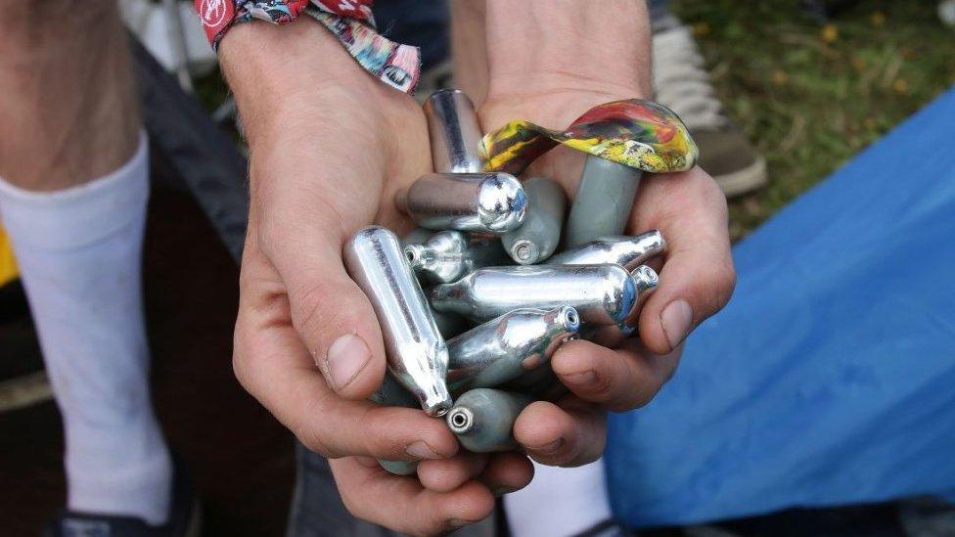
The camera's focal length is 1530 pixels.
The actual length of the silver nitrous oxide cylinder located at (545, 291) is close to 6.2 centimetres.
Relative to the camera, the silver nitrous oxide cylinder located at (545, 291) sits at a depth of 42.4 centimetres.
